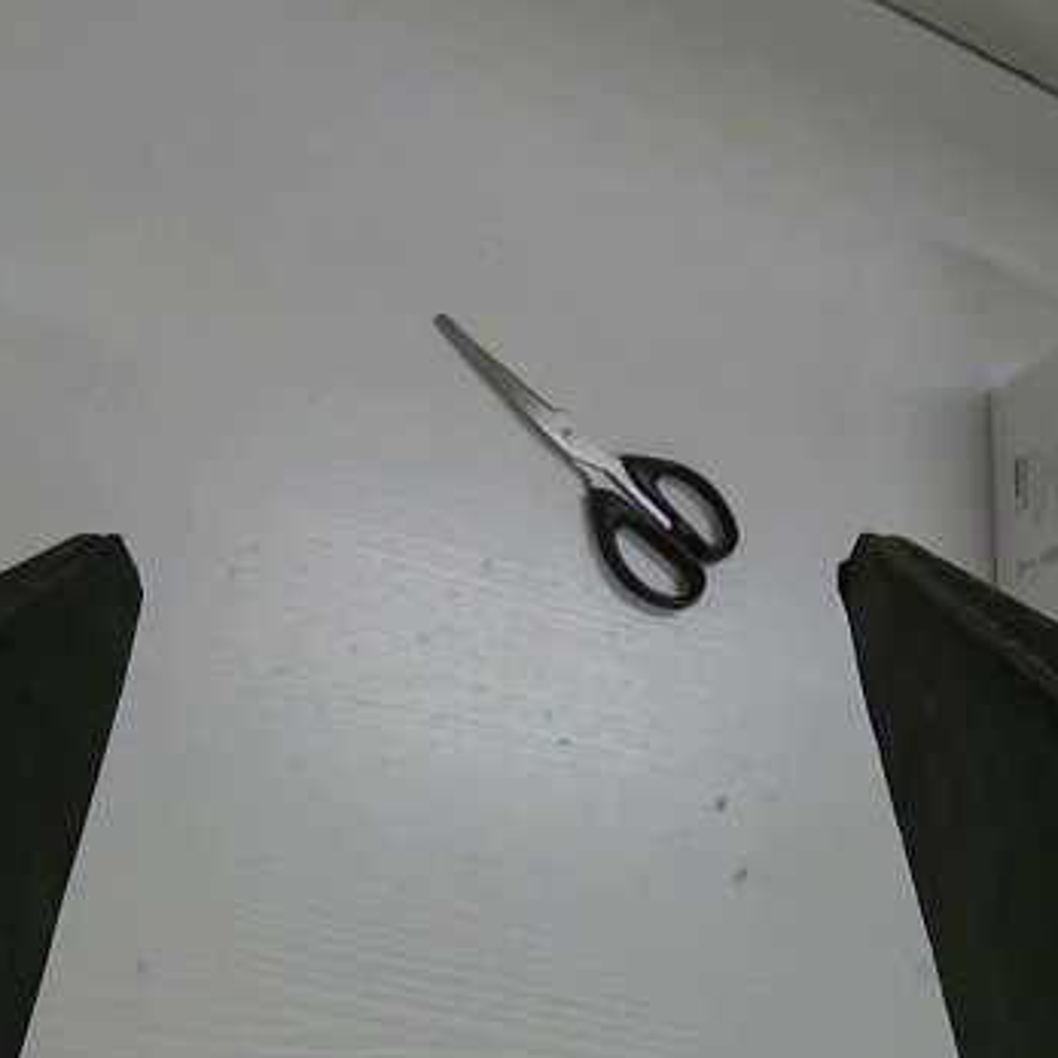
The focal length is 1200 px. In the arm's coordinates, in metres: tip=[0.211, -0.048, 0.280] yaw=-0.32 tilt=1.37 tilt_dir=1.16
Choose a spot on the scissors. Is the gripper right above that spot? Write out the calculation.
Scissors: pixel (632, 504)
Where the gripper would land: (170, 833)
Error right in the image ≈ 0.168 m
Error up in the image ≈ 0.139 m
Image right, in the arm's axes = (cos(yaw), sin(yaw)) = (cos(-0.32), sin(-0.32)) = (0.949, -0.315)
Image up, in the arm's axes = (-sin(yaw), cos(yaw)) = (0.315, 0.949)
Move = error right × image right + error up × image up = 0.168 × (0.949, -0.315) + 0.139 × (0.315, 0.949) = (0.203, 0.079) m
Goal = tip + move = (0.211, -0.048) + (0.203, 0.079) = (0.414, 0.031) m
Length of the move = √(0.203² + 0.079²) = 0.218 m
Lined up (within 0.02 m)? 0.218 ≥ 0.02, so no
